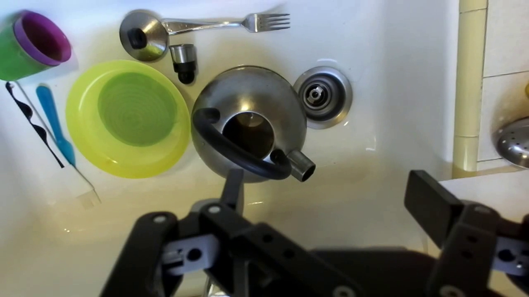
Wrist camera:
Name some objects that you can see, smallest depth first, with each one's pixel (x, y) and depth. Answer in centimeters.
metal kettle: [250, 119], 42.9 cm
metal kettle spout cap: [303, 168], 43.4 cm
green cup: [33, 44], 45.5 cm
purple cup: [40, 38], 46.4 cm
yellow-green plate: [126, 118], 47.9 cm
metal fork: [253, 22], 48.6 cm
blue plastic knife: [44, 94], 51.1 cm
black wavy plastic strip: [27, 111], 51.5 cm
metal sink strainer: [325, 93], 54.5 cm

